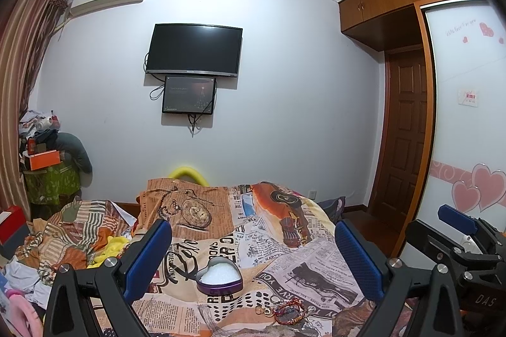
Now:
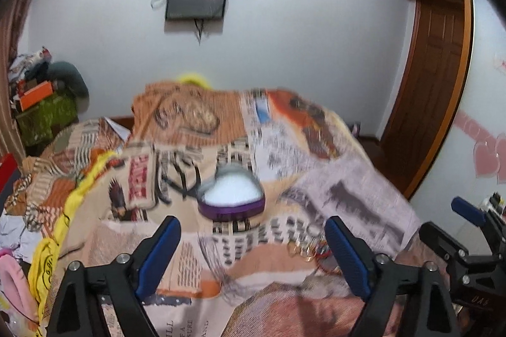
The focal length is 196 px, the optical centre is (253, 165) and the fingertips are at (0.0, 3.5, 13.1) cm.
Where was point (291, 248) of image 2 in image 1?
[258, 310]
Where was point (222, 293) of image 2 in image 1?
[213, 335]
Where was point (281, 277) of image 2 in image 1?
[250, 325]
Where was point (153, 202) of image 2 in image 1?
[165, 281]
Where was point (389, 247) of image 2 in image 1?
[335, 306]
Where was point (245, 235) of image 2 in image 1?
[229, 303]
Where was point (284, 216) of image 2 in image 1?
[255, 291]
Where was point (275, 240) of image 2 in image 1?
[247, 305]
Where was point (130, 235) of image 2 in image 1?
[150, 301]
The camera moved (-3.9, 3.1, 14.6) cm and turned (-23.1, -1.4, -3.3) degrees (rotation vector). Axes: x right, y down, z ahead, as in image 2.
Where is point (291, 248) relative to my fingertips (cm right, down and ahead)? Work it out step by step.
In image 1: (258, 310)
Lens distortion: too large to triangulate
Depth by eye ≈ 21.2 cm
Right of the camera ≈ 4.5 cm
Down from the camera ≈ 9.8 cm
Offset = (right, down, depth) - fingertips = (4.5, 9.8, 21.2) - (0.0, 3.5, 13.1) = (4.5, 6.3, 8.1) cm
Between the fingers? no
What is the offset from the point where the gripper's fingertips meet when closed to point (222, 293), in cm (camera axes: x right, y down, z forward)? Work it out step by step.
In image 1: (213, 335)
Lens distortion: too large to triangulate
Depth by eye ≈ 17.1 cm
Right of the camera ≈ -3.2 cm
Down from the camera ≈ 13.4 cm
Offset = (right, down, depth) - fingertips = (-3.2, 13.4, 17.1) - (0.0, 3.5, 13.1) = (-3.2, 9.9, 4.0) cm
Between the fingers? no
